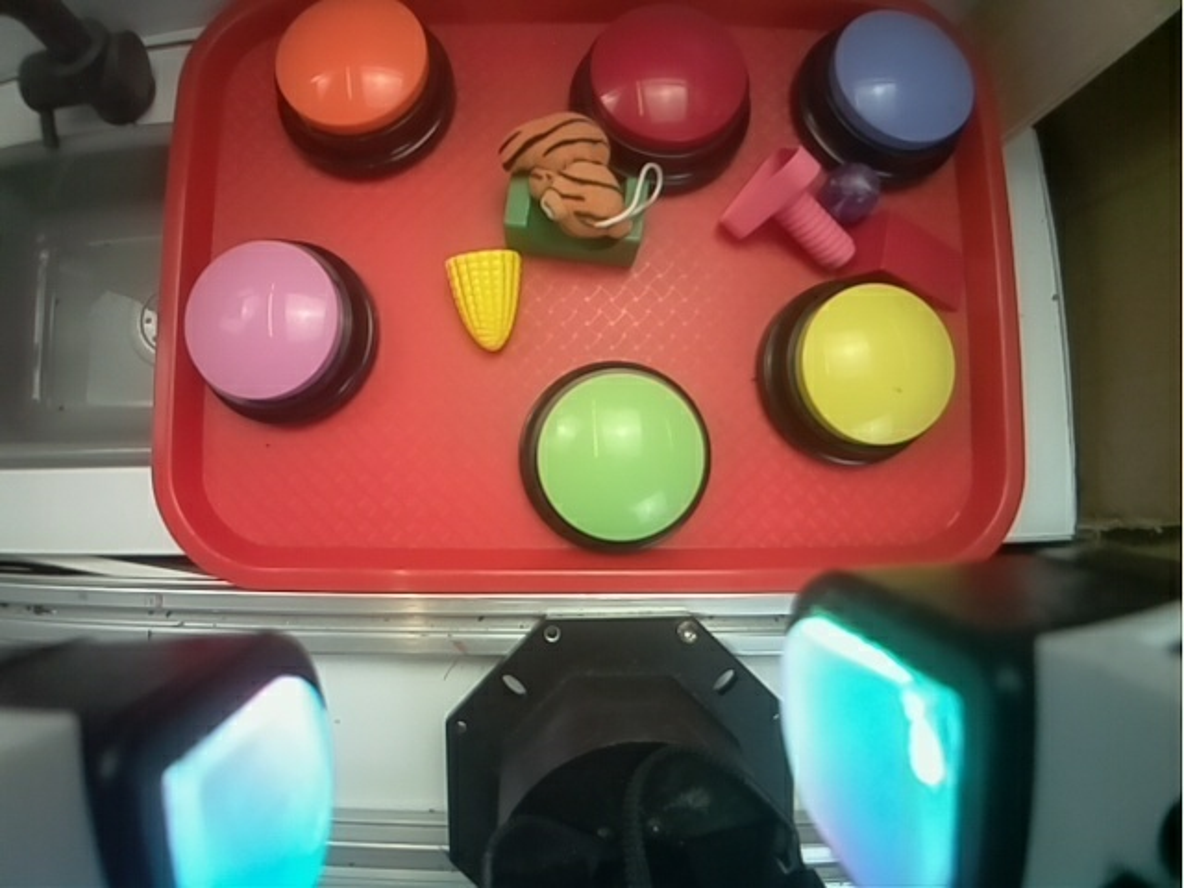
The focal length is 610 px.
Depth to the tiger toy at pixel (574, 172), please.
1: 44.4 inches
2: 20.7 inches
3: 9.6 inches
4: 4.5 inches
3

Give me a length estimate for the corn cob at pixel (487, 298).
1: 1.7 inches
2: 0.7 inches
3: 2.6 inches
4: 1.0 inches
1

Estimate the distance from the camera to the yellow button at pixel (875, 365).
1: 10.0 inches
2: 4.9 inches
1

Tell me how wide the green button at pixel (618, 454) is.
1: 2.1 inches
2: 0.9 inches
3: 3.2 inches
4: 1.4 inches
3

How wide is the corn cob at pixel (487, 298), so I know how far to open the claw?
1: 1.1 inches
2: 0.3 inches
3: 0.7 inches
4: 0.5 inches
1

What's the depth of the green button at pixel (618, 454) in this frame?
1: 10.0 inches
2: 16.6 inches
1

